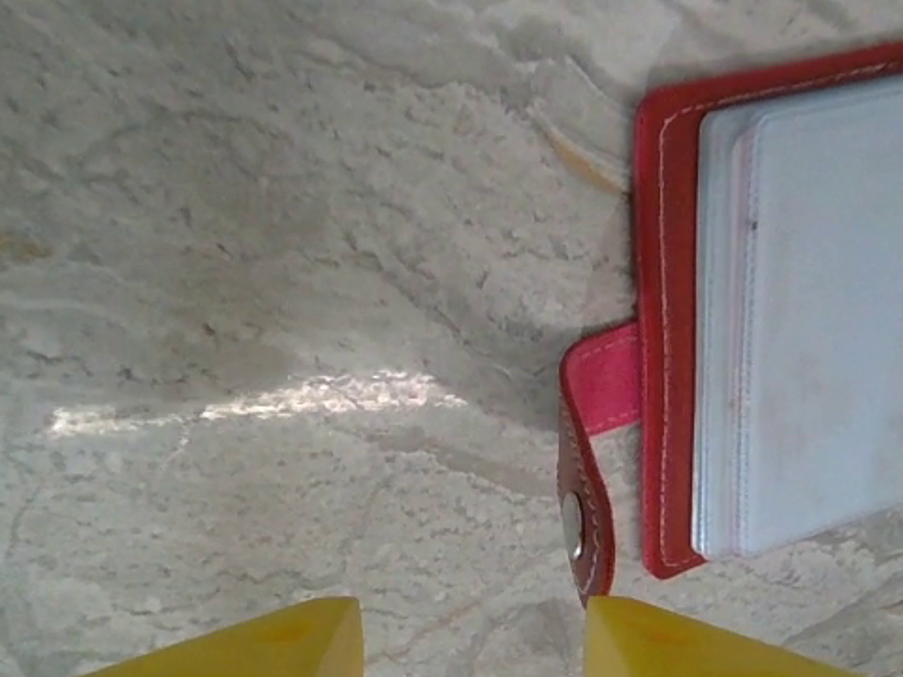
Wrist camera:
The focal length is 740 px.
* **Wrist image vertical direction from the gripper's centerline for the red bifold card holder @ (839, 341):** up
* **the red bifold card holder @ (839, 341) ahead of fingertips along the gripper's pointing direction:** 6.5 cm
* **the red bifold card holder @ (839, 341) L-R distance from jaws:** right 7.3 cm
